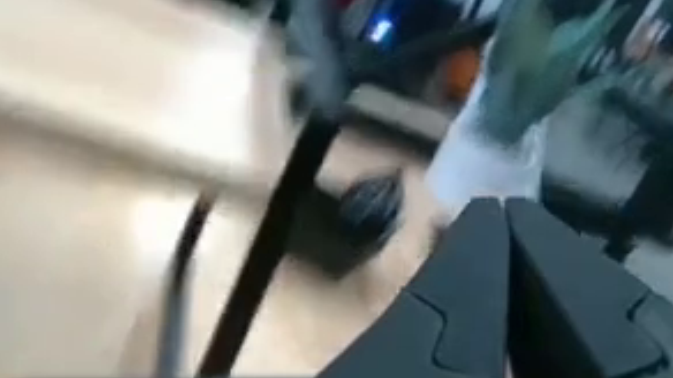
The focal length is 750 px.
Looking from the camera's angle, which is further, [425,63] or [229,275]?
[425,63]

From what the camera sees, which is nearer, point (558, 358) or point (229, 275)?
point (558, 358)

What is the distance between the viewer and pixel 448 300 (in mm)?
73

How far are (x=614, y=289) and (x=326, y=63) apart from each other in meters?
0.202

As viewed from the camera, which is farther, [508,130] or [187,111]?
[508,130]

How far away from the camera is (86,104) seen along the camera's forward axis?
242 millimetres

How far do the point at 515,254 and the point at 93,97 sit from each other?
19.6cm

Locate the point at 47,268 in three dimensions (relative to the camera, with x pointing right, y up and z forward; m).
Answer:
(-0.146, -0.039, 0.412)

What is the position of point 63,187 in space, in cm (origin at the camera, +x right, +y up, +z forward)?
(-16.4, 0.2, 48.4)

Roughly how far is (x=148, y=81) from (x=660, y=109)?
81.4 centimetres

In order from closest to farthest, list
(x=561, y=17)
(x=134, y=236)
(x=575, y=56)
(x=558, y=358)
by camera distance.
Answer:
1. (x=558, y=358)
2. (x=134, y=236)
3. (x=575, y=56)
4. (x=561, y=17)

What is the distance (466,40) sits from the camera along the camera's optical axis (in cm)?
76.5

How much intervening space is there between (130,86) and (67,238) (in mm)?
196

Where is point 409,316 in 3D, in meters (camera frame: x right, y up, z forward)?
(0.007, -0.012, 0.071)

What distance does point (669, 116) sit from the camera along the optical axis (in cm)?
89.7

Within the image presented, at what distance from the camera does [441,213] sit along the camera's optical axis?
70.7cm

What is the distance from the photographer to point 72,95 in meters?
0.246

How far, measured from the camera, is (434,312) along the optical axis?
0.234 ft

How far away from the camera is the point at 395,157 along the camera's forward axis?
80.0 cm

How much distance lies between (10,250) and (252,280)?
0.208 meters

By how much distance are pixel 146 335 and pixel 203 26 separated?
0.514ft

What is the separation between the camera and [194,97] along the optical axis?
0.286 metres

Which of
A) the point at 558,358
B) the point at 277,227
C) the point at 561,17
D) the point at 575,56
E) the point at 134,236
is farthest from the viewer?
the point at 561,17
